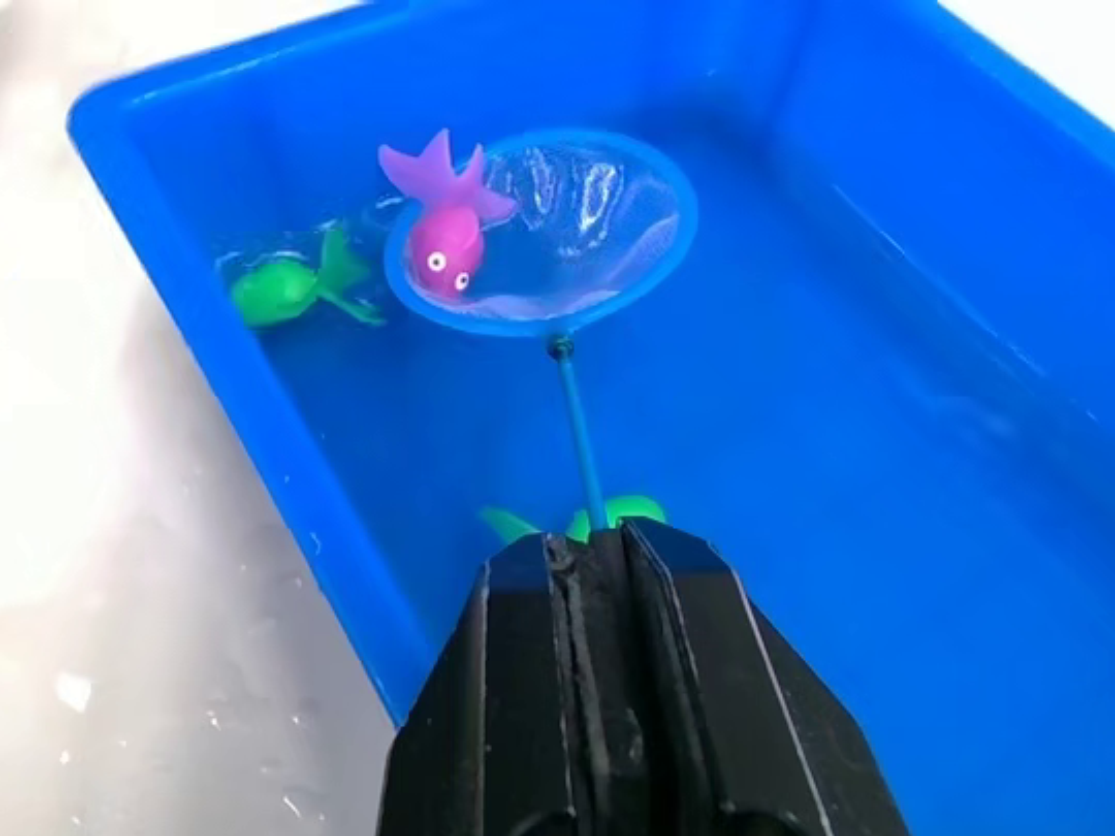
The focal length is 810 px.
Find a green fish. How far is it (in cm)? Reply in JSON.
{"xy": [281, 287], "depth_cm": 21.8}
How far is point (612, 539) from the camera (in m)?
0.088
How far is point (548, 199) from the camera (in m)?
0.191
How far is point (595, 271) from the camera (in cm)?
18.3
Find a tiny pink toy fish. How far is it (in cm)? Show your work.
Position in the image: (447, 242)
Opposite edges: (433, 137), (474, 272)
Size in pixels = √((474 - 433)² + (272 - 137)²) = 141 px
True size ≈ 3.5 cm
Distance from the camera = focal length · true size / size in pixels = 810 · 3.5 / 141 = 20.1 cm
